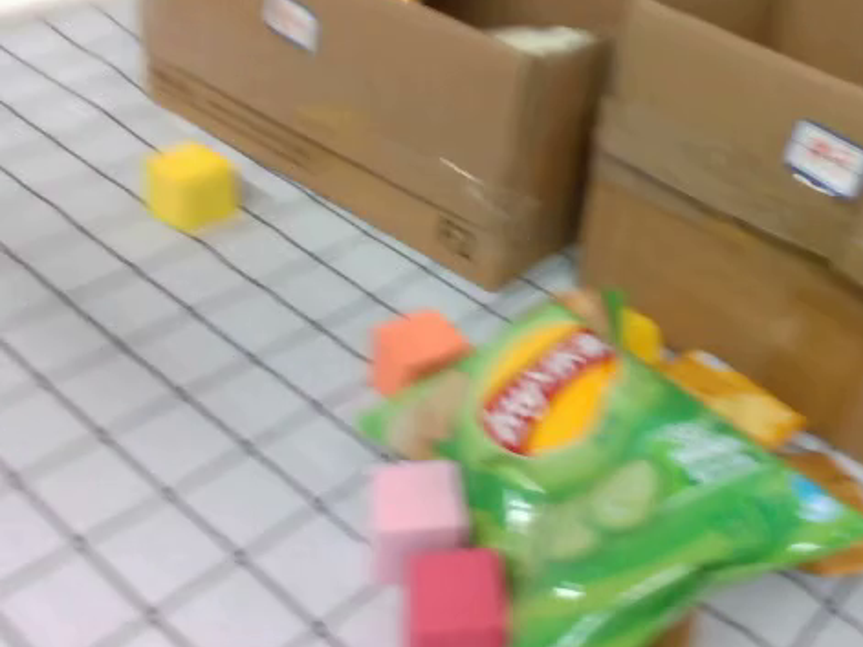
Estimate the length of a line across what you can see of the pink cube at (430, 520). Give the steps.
True span ≈ 3.6 cm
Edge pixels: (375, 525), (468, 518)
Span in the image = √((468 − 375)² + (525 − 518)²) = 93 px
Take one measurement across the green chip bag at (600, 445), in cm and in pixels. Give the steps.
True span ≈ 13.7 cm
Edge pixels: (526, 317), (692, 604)
Span in the image = √((692 − 526)² + (604 − 317)²) = 332 px
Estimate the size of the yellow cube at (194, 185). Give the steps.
True span ≈ 4.7 cm
Edge pixels: (147, 201), (234, 172)
Span in the image = √((234 − 147)² + (201 − 172)²) = 92 px
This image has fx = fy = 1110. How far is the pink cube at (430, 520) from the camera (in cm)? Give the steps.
Depth = focal length × true span / span in the image = 1110 × 3.6 / 93 = 43.0 cm
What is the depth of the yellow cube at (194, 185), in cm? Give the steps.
Depth = focal length × true span / span in the image = 1110 × 4.7 / 92 = 56.7 cm
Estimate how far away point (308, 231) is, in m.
0.629
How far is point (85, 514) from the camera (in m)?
0.456
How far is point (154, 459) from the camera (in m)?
0.485
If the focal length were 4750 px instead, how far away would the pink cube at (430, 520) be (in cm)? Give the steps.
Depth = focal length × true span / span in the image = 4750 × 3.6 / 93 = 183.9 cm
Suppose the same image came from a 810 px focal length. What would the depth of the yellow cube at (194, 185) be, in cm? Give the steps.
Depth = focal length × true span / span in the image = 810 × 4.7 / 92 = 41.4 cm
